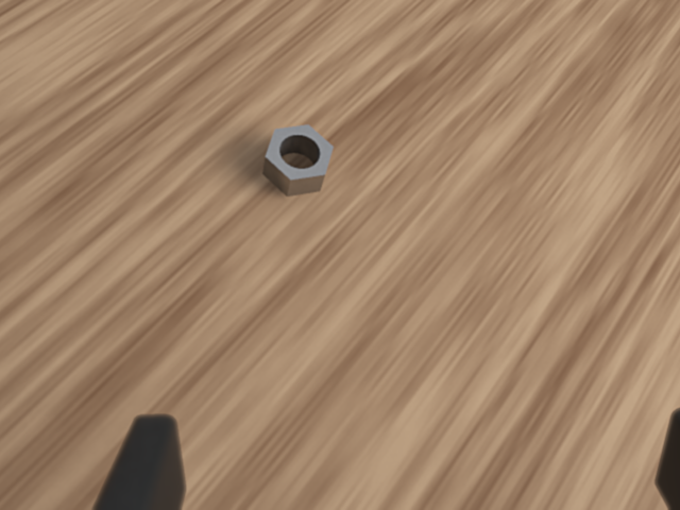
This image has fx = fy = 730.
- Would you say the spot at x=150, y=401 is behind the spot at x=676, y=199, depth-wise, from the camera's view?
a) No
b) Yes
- a
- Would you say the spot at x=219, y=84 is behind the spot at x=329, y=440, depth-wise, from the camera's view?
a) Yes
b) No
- a
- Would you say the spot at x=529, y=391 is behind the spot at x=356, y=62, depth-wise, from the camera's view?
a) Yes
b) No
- b
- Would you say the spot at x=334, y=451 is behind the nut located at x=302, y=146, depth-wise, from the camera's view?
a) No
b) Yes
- a
